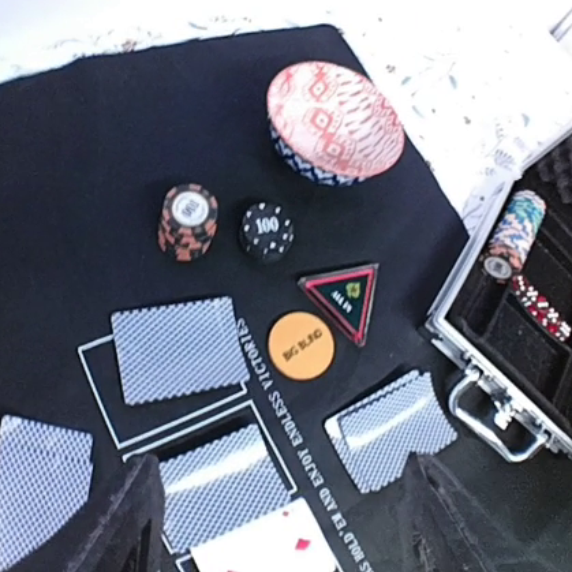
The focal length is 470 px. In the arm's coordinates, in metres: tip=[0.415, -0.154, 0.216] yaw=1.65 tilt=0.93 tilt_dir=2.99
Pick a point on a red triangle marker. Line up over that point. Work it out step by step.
Red triangle marker: pixel (343, 294)
Where the gripper would land: (188, 457)
Gap right in the image ~ 0.111 m
Gap up in the image ~ 0.123 m
Image right, in the arm's axes = (cos(yaw), sin(yaw)) = (cos(1.65), sin(1.65)) = (-0.079, 0.997)
Image up, in the arm's axes = (-sin(yaw), cos(yaw)) = (-0.997, -0.079)
Move = gap right * image right + gap up * image up = 0.111 * (-0.079, 0.997) + 0.123 * (-0.997, -0.079) = (-0.131, 0.101) m
Target = tip + move = (0.415, -0.154) + (-0.131, 0.101) = (0.284, -0.053) m
Distance to move = sqrt((-0.131)**2 + 0.101**2) = 0.165 m
Lined up before moving (within 0.02 m)? 0.165 >= 0.02, so no
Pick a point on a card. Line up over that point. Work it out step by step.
Card: pixel (281, 544)
Where the gripper would land: (188, 457)
Gap right in the image ~ 0.062 m
Gap up in the image ~ -0.060 m
Image right, in the arm's axes = (cos(yaw), sin(yaw)) = (cos(1.65), sin(1.65)) = (-0.079, 0.997)
Image up, in the arm's axes = (-sin(yaw), cos(yaw)) = (-0.997, -0.079)
Move = gap right * image right + gap up * image up = 0.062 * (-0.079, 0.997) + (-0.060) * (-0.997, -0.079) = (0.055, 0.067) m
Target = tip + move = (0.415, -0.154) + (0.055, 0.067) = (0.470, -0.087) m
Distance to move = sqrt(0.055**2 + 0.067**2) = 0.087 m
Lined up before moving (within 0.02 m)? 0.087 >= 0.02, so no
